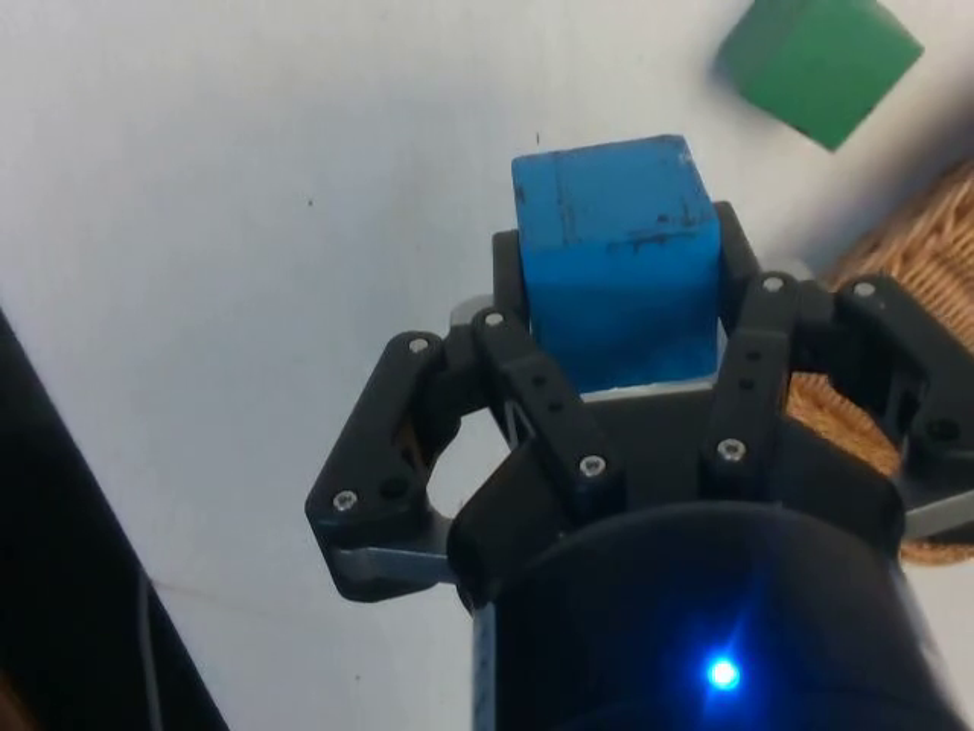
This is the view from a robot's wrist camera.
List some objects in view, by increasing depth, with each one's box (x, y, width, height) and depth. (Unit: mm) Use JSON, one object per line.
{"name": "green cube", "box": [720, 0, 202, 149], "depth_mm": 351}
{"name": "brown wicker basket", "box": [788, 161, 186, 404], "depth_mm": 387}

